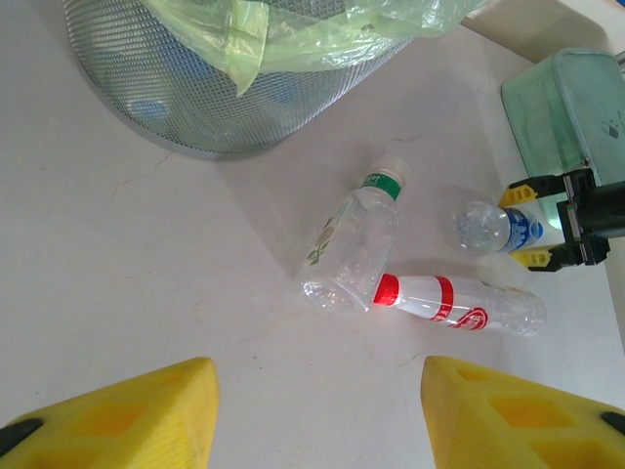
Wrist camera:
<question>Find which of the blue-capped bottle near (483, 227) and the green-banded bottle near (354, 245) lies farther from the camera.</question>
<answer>blue-capped bottle</answer>
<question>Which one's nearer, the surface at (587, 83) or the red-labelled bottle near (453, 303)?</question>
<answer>red-labelled bottle near (453, 303)</answer>
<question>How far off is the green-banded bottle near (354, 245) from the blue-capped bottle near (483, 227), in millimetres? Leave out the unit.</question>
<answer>185</answer>
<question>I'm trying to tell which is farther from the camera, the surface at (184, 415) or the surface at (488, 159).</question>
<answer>surface at (488, 159)</answer>
